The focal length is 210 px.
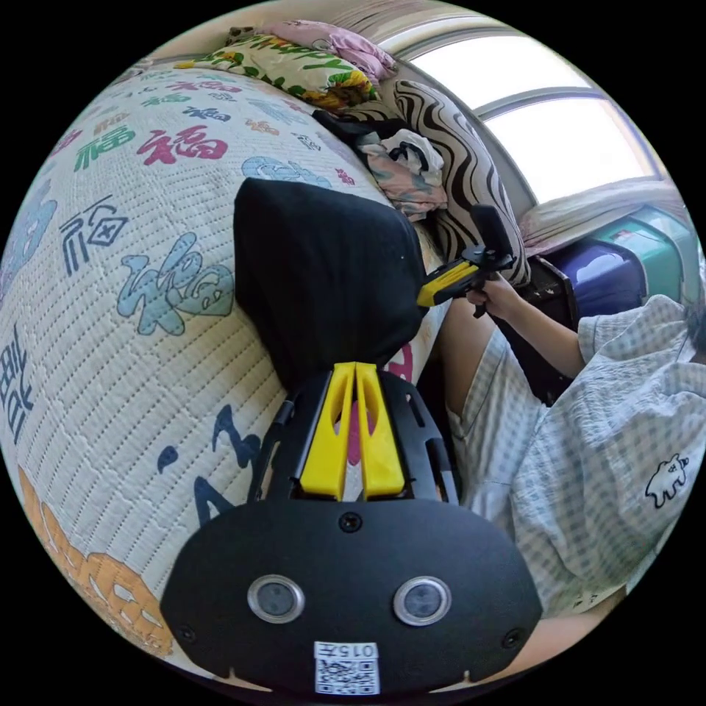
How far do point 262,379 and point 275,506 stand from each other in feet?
0.416

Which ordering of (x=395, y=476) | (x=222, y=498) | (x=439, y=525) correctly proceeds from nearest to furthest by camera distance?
(x=439, y=525), (x=395, y=476), (x=222, y=498)

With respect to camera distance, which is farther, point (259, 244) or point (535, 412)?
point (535, 412)

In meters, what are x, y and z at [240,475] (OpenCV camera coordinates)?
(-0.087, 0.087, 0.127)

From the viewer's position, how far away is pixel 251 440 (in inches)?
5.56

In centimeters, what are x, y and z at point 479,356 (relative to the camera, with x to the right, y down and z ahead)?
(29.1, -0.8, 43.9)

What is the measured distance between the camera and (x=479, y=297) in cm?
30.8

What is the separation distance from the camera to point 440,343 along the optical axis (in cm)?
54.3

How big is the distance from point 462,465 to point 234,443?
427 millimetres

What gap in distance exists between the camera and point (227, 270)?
5.95 inches

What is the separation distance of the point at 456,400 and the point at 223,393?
47.1 centimetres

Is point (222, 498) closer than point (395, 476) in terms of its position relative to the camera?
No

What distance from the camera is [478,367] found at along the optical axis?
0.426 metres

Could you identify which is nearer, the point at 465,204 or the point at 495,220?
the point at 495,220

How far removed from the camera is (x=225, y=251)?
151mm

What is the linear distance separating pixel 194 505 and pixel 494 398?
484 mm

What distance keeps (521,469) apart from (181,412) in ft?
1.447

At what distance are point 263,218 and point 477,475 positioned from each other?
458 mm

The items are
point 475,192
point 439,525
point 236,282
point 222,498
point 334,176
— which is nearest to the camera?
point 439,525

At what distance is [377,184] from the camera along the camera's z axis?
0.481 meters

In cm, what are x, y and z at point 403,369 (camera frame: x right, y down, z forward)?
(7.1, 1.4, 30.3)

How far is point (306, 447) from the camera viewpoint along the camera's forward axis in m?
0.072

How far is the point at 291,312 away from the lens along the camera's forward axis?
0.447 feet
